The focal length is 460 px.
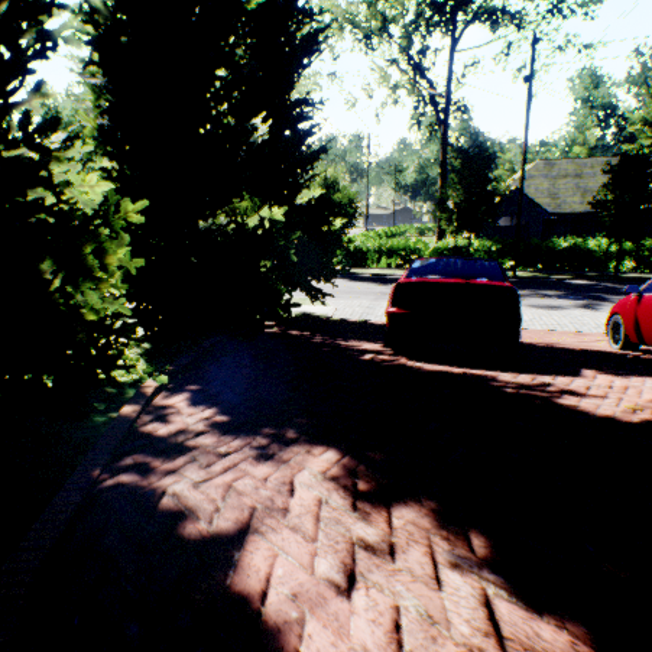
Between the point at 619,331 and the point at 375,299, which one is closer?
the point at 619,331

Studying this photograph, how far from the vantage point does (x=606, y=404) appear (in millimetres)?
4891

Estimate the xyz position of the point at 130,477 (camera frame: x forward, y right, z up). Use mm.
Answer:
(3032, -1335, -1031)

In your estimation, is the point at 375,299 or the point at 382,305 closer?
the point at 382,305

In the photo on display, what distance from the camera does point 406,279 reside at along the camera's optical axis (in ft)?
23.7

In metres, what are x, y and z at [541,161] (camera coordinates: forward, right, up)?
(41.06, 17.84, 13.94)

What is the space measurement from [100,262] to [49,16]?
7.64 ft

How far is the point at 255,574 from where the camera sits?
2.24 metres

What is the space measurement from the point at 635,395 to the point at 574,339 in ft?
23.7

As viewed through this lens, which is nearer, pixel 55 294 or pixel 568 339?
pixel 55 294

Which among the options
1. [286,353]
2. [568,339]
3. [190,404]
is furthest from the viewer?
[568,339]

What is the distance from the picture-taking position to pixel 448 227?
87.3 feet

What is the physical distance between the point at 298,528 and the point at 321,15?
14.8 metres

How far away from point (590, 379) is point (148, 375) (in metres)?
5.32

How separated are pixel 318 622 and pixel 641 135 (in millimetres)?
79959

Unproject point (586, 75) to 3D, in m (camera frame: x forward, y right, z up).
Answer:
(76.35, 39.97, 39.10)

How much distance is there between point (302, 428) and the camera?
4019 millimetres

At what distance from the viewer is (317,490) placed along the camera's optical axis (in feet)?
9.69

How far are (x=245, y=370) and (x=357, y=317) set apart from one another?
10244 millimetres

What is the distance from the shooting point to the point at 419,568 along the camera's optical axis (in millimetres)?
2354

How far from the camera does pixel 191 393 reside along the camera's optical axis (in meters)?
4.98

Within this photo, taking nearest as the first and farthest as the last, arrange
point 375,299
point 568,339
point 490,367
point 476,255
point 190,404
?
point 190,404, point 490,367, point 568,339, point 375,299, point 476,255

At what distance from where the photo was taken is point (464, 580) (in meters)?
2.30
